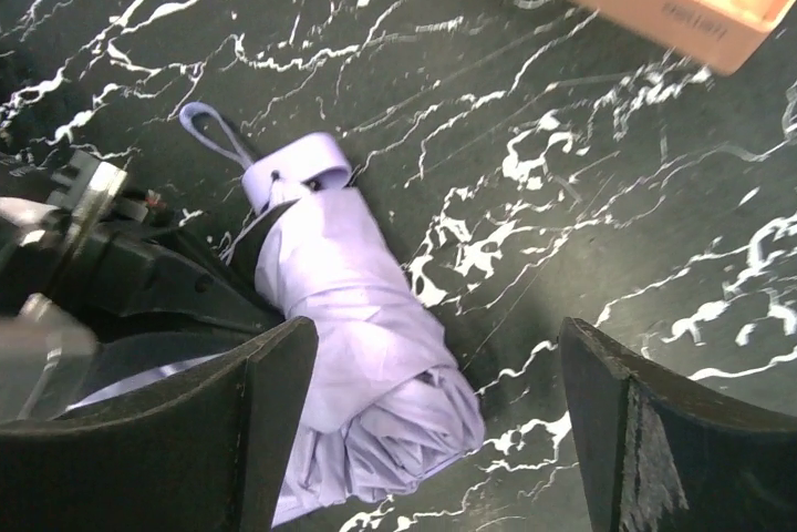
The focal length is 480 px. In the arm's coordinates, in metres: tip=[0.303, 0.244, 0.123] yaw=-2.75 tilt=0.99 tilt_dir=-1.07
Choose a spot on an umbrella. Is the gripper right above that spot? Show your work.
Umbrella: at (355, 310)
Going straight down, the gripper lands at: (476, 326)
Error right in the image: about -0.046 m
Error up in the image: about 0.007 m
Image right, in the arm's axes = (cos(yaw), sin(yaw)) = (cos(-2.75), sin(-2.75)) = (-0.924, -0.382)
Image up, in the arm's axes = (-sin(yaw), cos(yaw)) = (0.382, -0.924)
Move = error right * image right + error up * image up = -0.046 * (-0.924, -0.382) + 0.007 * (0.382, -0.924) = (0.045, 0.011) m
Goal = tip + move = (0.303, 0.244) + (0.045, 0.011) = (0.348, 0.255) m
Distance to move = sqrt(0.045^2 + 0.011^2) = 0.046 m
Lined up (within 0.02 m)? 0.046 >= 0.02, so no
